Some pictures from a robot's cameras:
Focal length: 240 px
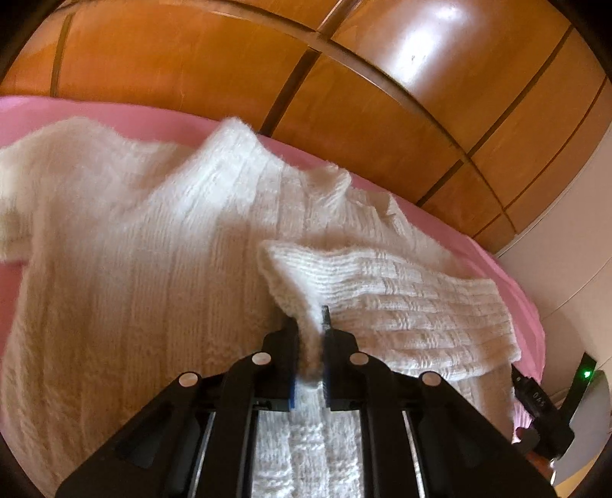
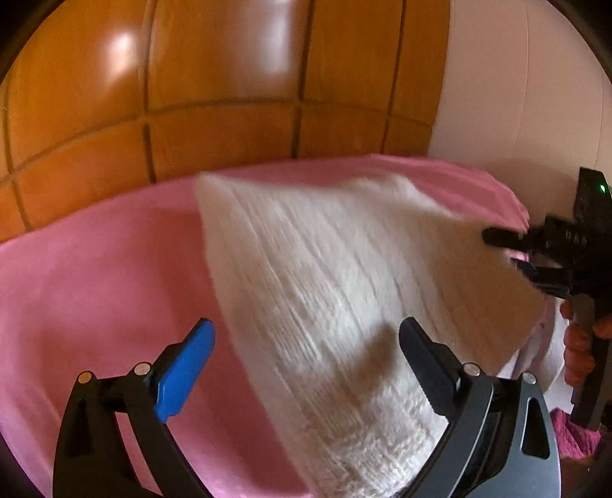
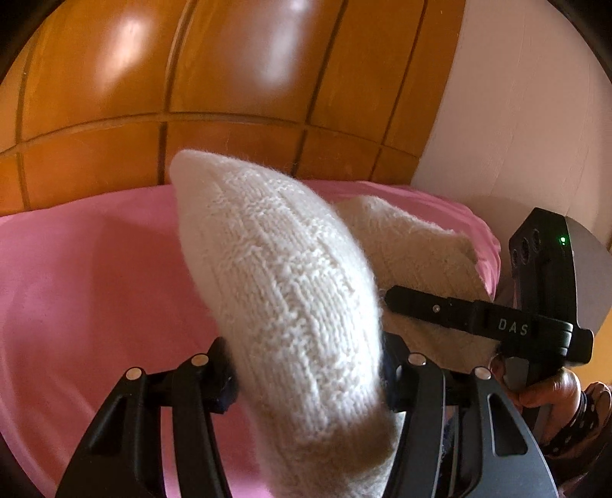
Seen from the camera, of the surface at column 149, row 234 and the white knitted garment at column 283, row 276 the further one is the surface at column 149, row 234.
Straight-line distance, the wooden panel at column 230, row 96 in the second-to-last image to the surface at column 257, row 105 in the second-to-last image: 0.078 metres.
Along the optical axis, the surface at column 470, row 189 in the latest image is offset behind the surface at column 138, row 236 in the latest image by 0.557 metres.
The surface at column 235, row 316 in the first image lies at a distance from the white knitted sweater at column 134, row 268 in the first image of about 0.057 metres.
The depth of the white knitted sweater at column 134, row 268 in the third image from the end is 0.093 metres.
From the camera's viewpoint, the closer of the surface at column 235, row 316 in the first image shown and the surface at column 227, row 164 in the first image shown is the surface at column 235, row 316 in the first image shown.
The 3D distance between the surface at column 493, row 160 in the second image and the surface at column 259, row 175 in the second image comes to 0.952 metres.
